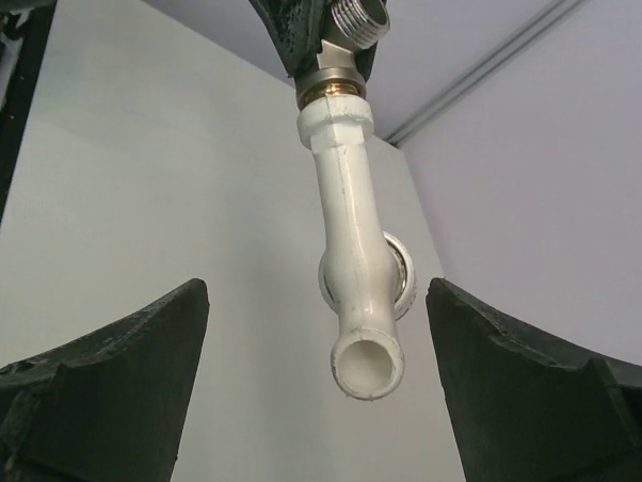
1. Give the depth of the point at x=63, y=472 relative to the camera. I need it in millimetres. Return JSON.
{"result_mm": 68}
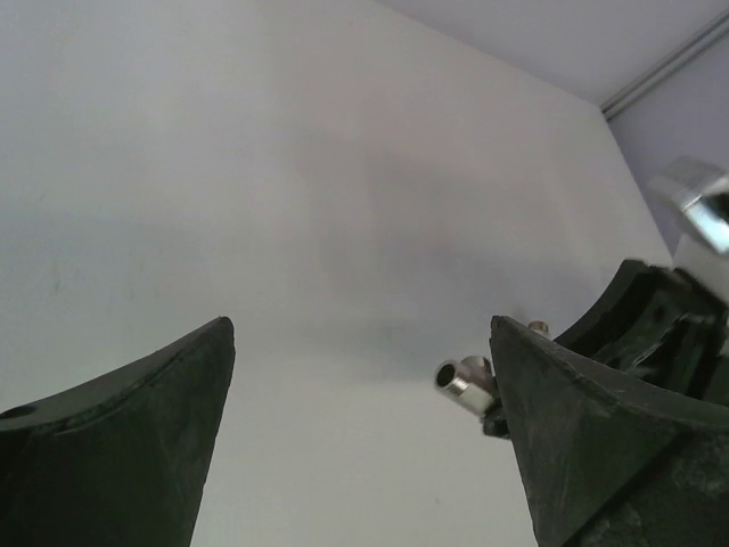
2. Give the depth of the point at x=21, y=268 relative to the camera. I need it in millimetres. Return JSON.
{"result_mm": 253}
